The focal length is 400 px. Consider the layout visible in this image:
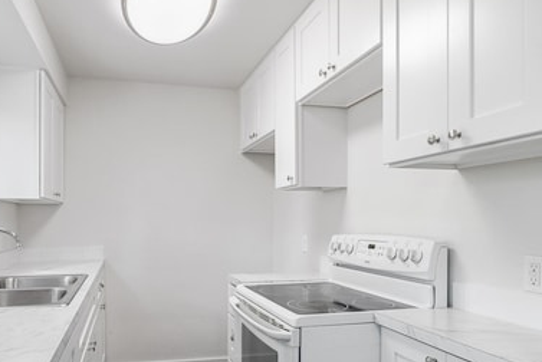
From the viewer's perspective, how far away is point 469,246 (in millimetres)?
1669

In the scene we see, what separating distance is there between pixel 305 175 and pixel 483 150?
115 centimetres

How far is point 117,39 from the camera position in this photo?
252 cm

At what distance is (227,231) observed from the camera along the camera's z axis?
345cm

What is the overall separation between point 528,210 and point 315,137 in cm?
119

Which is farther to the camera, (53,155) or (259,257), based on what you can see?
(259,257)

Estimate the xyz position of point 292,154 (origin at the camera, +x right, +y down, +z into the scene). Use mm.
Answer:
(109, -148, 2429)

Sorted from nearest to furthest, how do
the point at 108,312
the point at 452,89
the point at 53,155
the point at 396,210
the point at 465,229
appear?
the point at 452,89 → the point at 465,229 → the point at 396,210 → the point at 53,155 → the point at 108,312

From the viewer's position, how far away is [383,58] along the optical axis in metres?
1.73

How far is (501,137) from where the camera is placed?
1233mm

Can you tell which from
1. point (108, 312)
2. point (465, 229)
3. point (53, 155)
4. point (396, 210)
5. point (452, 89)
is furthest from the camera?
point (108, 312)

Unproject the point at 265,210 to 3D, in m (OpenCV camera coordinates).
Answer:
(-0.07, 0.27, 3.59)

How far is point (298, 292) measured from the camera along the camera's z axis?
6.88 feet

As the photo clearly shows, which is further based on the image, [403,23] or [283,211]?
[283,211]

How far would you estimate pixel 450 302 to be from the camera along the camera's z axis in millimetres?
1706

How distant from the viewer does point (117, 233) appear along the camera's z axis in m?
3.12

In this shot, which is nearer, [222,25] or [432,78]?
[432,78]

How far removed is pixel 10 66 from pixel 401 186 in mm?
2254

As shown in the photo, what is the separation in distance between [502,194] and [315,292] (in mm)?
972

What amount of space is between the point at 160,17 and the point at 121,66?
97cm

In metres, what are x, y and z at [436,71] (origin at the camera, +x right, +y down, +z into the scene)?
(0.53, -0.35, 1.46)

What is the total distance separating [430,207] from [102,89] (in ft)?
8.55

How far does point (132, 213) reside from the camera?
319 centimetres
